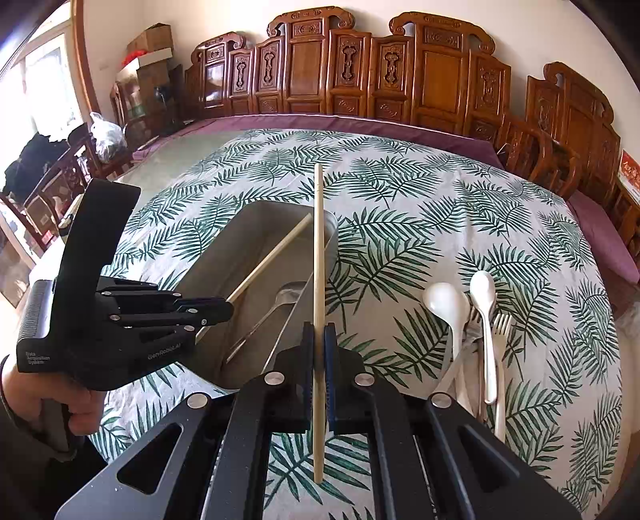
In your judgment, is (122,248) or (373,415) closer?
(373,415)

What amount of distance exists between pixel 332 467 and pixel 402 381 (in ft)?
0.320

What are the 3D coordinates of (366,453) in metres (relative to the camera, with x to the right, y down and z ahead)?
(0.039, 0.149, 0.157)

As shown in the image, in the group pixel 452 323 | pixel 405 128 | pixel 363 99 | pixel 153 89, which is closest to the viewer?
pixel 452 323

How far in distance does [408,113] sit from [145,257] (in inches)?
47.36

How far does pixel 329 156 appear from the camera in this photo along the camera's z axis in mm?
486

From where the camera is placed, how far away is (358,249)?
0.303m

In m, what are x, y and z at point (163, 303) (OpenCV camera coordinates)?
(-0.128, 0.028, 0.172)

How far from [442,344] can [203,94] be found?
1983 millimetres

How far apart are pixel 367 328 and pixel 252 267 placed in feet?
0.507

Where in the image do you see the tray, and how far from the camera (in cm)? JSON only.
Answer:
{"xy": [224, 256], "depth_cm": 27.1}

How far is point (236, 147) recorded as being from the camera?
1.886 feet

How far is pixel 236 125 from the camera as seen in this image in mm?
1116

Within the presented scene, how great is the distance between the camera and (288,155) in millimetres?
506

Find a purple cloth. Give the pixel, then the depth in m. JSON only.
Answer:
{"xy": [443, 142], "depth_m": 0.827}

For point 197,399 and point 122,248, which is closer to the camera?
point 197,399

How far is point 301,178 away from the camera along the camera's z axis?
42.9 cm

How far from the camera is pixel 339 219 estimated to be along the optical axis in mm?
342

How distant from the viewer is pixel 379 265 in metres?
0.285
